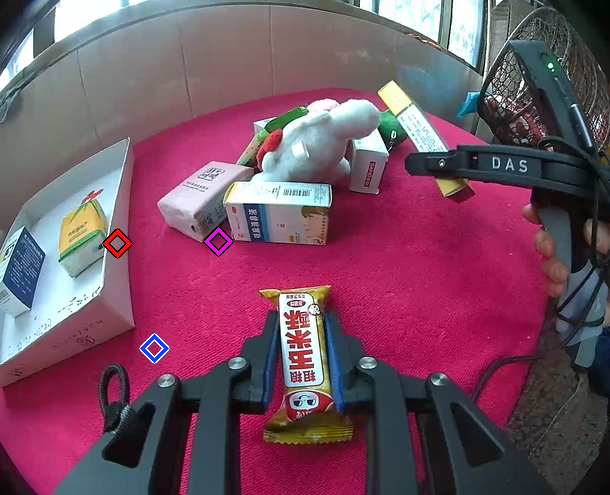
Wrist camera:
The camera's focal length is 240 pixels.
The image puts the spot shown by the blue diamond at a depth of 4.4 inches.
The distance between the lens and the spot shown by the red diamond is 5.3 inches.
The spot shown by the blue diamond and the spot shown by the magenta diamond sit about 3.5 inches from each other.
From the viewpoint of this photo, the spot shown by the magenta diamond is 6.6 inches away.
